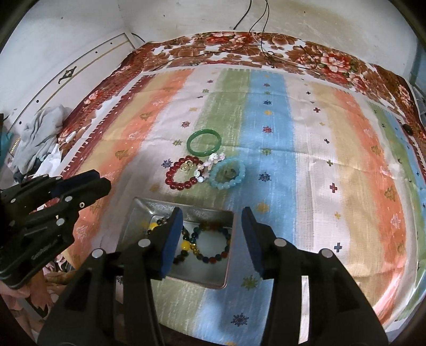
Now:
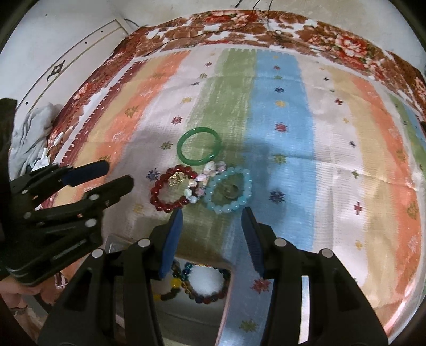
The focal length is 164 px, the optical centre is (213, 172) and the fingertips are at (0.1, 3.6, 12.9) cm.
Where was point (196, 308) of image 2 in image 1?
[203, 268]
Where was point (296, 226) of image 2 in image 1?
[282, 198]
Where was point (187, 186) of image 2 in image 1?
[195, 170]
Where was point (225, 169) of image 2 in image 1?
[225, 158]
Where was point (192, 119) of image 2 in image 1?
[198, 123]
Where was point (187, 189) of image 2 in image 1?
[196, 171]
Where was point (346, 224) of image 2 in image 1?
[324, 198]
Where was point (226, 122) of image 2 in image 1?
[225, 126]
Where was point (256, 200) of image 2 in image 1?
[249, 179]
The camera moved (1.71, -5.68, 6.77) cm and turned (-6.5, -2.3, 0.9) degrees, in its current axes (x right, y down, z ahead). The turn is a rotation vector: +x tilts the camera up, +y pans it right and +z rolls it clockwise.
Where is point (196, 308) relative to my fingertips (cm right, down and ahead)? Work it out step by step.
In image 1: (203, 268)
Lens distortion: too large to triangulate
Depth ≈ 15.1 cm
Right of the camera ≈ -2.1 cm
Down from the camera ≈ 17.0 cm
Offset = (right, down, depth) − fingertips = (-2.1, 17.0, 15.1) − (0.1, 3.6, 12.9) = (-2.2, 13.4, 2.2) cm
If I closed now, would that point be between the fingertips? no
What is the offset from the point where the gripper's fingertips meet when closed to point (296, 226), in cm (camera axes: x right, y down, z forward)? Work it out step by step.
In image 1: (282, 198)
Lens distortion: too large to triangulate
Depth ≈ 18.2 cm
Right of the camera ≈ 10.7 cm
Down from the camera ≈ 7.0 cm
Offset = (right, down, depth) − fingertips = (10.7, 7.0, 18.2) − (0.1, 3.6, 12.9) = (10.6, 3.4, 5.3) cm
If I closed now, would that point be between the fingertips? no
